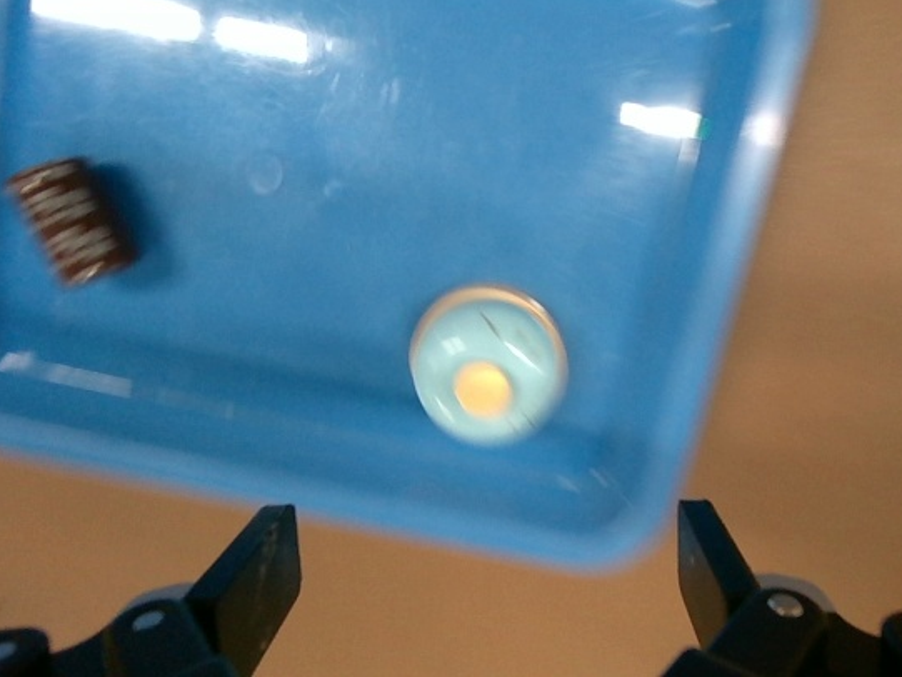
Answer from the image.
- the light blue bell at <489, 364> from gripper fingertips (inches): 3.2
